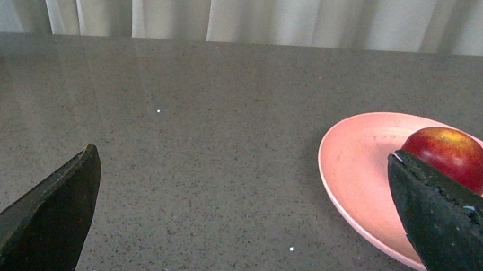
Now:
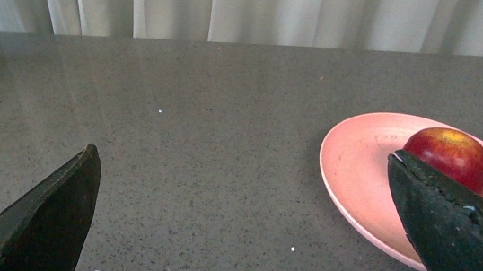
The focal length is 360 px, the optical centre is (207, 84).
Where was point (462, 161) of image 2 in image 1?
[461, 160]
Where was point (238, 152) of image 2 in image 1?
[236, 151]
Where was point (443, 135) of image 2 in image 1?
[442, 134]
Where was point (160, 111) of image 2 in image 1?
[158, 111]
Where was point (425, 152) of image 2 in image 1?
[423, 152]
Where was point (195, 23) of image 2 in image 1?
[193, 23]
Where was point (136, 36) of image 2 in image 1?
[134, 36]
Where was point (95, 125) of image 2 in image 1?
[94, 125]
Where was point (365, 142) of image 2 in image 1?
[364, 141]
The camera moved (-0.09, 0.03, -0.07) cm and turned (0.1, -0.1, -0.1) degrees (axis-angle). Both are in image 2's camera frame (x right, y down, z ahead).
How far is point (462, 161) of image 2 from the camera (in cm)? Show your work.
Match in image 1: (461, 160)
Lens distortion: small
Without the rotation = (461, 160) rotated by (-0.1, 0.1, 0.1) degrees = (462, 161)
Parallax in x = 462 - 462 = 0 px, too small to triangulate
Depth by eye ≈ 34.2 cm
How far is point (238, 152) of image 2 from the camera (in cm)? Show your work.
Match in image 1: (236, 151)
Lens distortion: small
Without the rotation = (236, 151) rotated by (-0.1, 0.1, 0.1) degrees = (237, 152)
Parallax in x = 237 - 238 = -1 px, too small to triangulate
Depth by eye ≈ 45.6 cm
